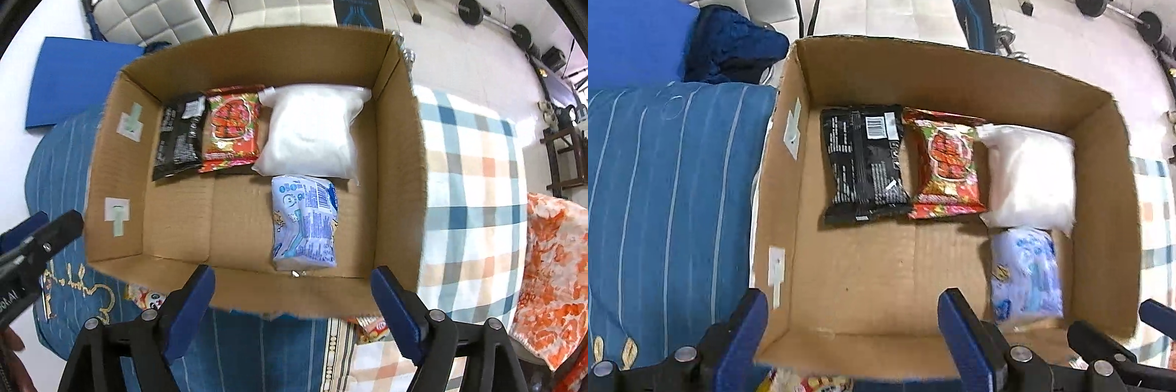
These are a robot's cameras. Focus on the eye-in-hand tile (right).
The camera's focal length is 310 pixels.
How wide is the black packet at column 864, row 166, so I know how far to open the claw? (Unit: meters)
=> 0.069 meters
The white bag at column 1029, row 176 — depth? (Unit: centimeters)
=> 25.4 centimeters
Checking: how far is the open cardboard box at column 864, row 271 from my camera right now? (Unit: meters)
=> 0.296 meters
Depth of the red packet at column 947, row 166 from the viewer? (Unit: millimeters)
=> 283 millimeters
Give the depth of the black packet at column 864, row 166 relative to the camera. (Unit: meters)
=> 0.291 meters
